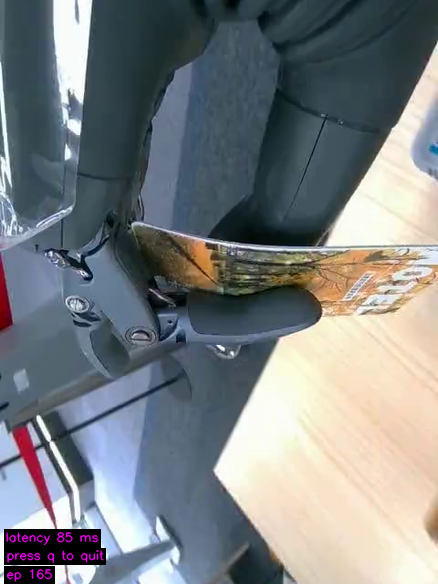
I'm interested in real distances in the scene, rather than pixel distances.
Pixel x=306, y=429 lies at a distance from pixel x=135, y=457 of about 346.2 cm.
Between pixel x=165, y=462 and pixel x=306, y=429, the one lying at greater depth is pixel x=165, y=462.
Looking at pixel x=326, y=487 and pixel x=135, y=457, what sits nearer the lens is pixel x=326, y=487.
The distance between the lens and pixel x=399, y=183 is 24.1 cm.
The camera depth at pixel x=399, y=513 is 31.1 cm.
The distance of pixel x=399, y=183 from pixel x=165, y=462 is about 304.4 cm.
